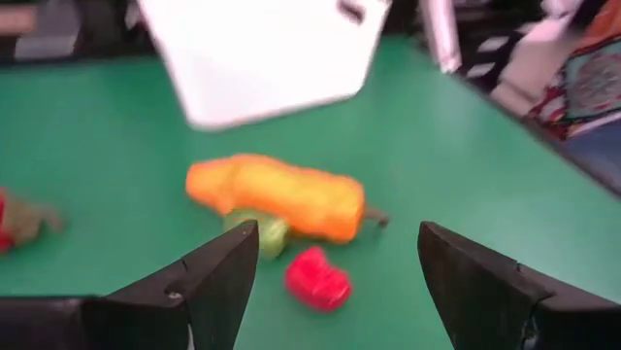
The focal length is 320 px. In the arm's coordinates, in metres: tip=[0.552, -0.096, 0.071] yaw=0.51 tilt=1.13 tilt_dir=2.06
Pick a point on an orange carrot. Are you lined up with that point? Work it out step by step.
Orange carrot: at (277, 195)
Spot straight below the gripper: (327, 312)
Gap right in the image ≈ -0.029 m
Gap up in the image ≈ 0.060 m
Image right, in the arm's axes = (cos(yaw), sin(yaw)) = (cos(0.51), sin(0.51)) = (0.873, 0.488)
Image up, in the arm's axes = (-sin(yaw), cos(yaw)) = (-0.488, 0.873)
Move = gap right × image right + gap up × image up = -0.029 × (0.873, 0.488) + 0.060 × (-0.488, 0.873) = (-0.055, 0.038) m
Goal = tip + move = (0.552, -0.096) + (-0.055, 0.038) = (0.497, -0.058) m
Distance to move = √((-0.055)² + 0.038²) = 0.067 m
Lined up (within 0.02 m)? 0.067 ≥ 0.02, so no
